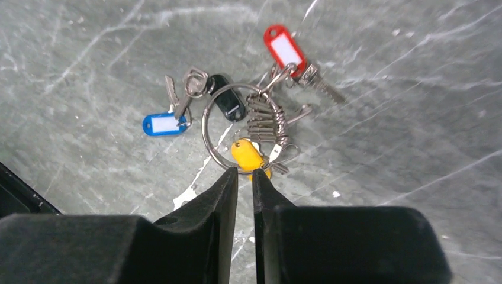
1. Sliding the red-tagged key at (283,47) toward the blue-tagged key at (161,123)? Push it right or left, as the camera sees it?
left
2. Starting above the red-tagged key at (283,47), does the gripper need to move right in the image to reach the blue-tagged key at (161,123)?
no
